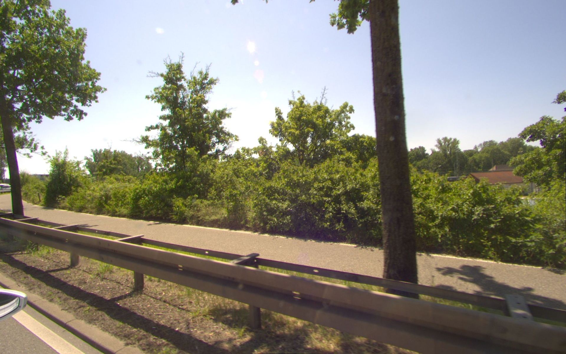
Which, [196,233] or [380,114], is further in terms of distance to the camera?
[196,233]

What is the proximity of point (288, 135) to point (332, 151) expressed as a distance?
4.98ft

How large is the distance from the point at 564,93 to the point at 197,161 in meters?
12.1

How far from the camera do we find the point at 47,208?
15914 millimetres

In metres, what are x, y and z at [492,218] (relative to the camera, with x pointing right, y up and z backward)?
(3.45, -0.57, -4.78)

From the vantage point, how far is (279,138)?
32.7 ft

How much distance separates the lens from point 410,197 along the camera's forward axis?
2.50 metres

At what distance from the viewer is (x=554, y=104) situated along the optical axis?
924 centimetres

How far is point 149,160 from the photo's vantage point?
1374cm

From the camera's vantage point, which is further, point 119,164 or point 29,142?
point 119,164

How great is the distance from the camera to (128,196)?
35.0 ft

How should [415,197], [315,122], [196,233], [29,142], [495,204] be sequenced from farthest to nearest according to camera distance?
1. [29,142]
2. [315,122]
3. [196,233]
4. [495,204]
5. [415,197]

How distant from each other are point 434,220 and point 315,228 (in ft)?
8.09

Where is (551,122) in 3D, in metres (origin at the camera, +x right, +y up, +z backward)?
(8.80, 1.89, -9.51)

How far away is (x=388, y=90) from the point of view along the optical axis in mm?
2521

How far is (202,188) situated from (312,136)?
402 cm

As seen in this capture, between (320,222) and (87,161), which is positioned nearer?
(320,222)

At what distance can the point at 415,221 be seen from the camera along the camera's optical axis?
2478 millimetres

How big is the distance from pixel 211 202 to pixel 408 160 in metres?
7.25

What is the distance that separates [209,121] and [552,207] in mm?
12453

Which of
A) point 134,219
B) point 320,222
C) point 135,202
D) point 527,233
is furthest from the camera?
point 135,202

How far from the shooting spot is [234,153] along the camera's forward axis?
13234mm

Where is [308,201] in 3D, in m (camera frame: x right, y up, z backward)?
(0.55, -0.41, -6.44)
